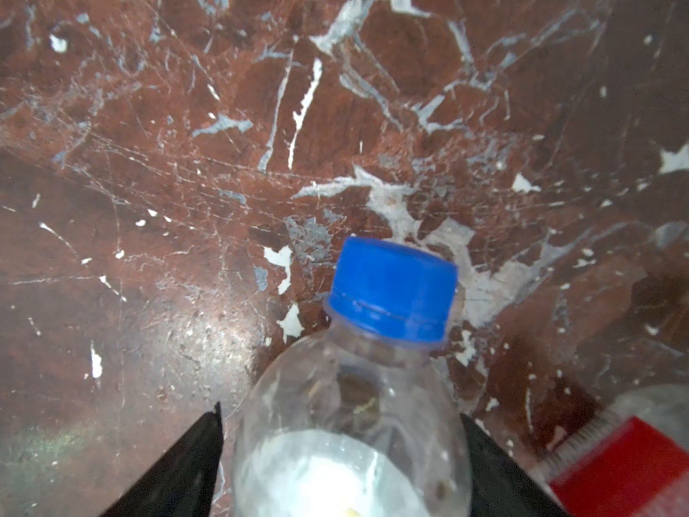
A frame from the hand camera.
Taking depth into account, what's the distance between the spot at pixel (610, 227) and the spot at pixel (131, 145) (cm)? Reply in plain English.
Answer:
The real-world distance between the spot at pixel (610, 227) and the spot at pixel (131, 145) is approximately 17.3 cm.
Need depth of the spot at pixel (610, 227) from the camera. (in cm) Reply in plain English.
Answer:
From the viewpoint of this photo, the spot at pixel (610, 227) is 10.5 cm away.
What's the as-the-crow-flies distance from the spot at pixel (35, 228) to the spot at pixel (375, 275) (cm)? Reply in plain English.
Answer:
The straight-line distance between the spot at pixel (35, 228) and the spot at pixel (375, 275) is 13.5 cm.
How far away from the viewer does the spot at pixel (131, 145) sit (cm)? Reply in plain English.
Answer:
Looking through the camera, the spot at pixel (131, 145) is about 10.4 cm away.
